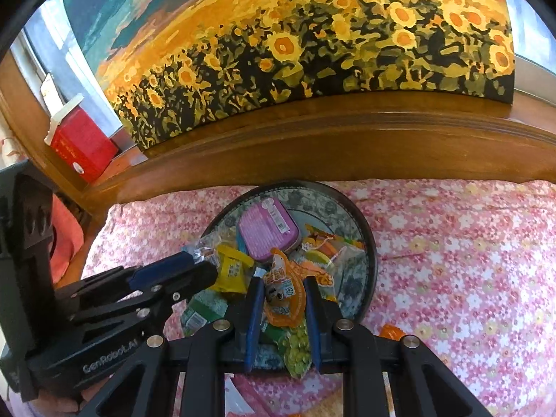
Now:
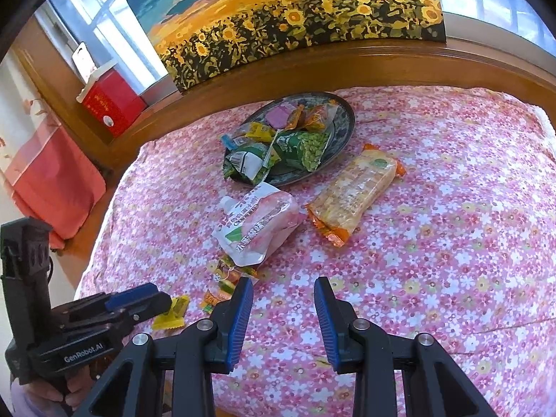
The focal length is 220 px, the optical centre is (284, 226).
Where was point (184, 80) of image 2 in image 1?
[142, 137]
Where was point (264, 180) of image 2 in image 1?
hidden
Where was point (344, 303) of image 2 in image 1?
on the gripper
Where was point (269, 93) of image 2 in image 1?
[247, 174]
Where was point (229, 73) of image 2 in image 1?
[194, 133]
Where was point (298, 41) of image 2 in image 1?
[290, 88]
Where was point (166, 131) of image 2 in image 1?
[132, 197]
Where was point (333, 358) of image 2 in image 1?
on the gripper
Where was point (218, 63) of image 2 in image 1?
[178, 119]
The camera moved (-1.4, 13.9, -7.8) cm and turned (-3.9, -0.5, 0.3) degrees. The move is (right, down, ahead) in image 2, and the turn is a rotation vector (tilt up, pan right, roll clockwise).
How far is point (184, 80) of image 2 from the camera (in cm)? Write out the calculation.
In image 1: (142, 137)
Lens distortion: too large to triangulate
Depth by eye: about 33.3 cm
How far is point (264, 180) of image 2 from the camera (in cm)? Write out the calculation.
In image 1: hidden, so can't triangulate
Depth by eye: about 22.7 cm
